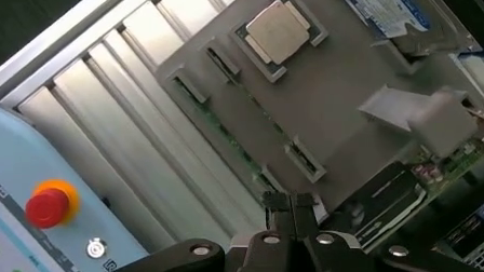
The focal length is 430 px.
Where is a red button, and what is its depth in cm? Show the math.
Location: (48, 206)
Opposite edges: (34, 194), (61, 221)
Size in the image = √((61 - 34)² + (221 - 194)²) = 38 px
Physical size ≈ 2.8 cm
Depth = focal length · physical size / size in the image = 430 · 2.8 / 38 = 31.7 cm
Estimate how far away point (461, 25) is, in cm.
22.6
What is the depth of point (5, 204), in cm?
33.8
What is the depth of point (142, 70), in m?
0.375
